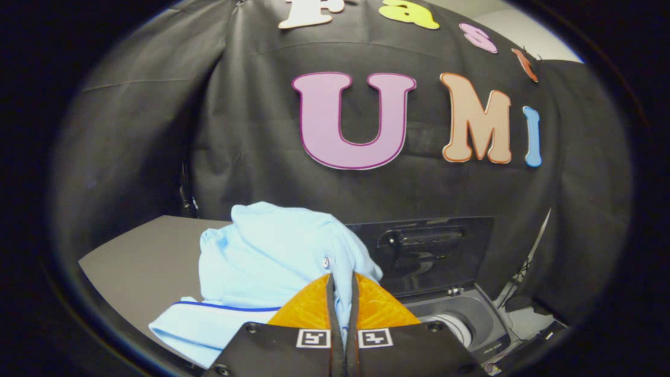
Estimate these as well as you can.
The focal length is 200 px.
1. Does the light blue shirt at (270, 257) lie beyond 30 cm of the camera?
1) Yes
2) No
2) No
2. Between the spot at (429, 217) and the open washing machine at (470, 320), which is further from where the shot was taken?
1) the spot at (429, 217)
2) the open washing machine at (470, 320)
1) the spot at (429, 217)
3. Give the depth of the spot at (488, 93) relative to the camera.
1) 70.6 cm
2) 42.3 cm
2) 42.3 cm
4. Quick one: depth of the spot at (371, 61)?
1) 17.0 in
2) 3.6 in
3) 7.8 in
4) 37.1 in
1) 17.0 in
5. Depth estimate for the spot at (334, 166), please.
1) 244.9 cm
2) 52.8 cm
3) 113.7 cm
2) 52.8 cm
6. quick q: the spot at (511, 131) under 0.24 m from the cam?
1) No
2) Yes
1) No
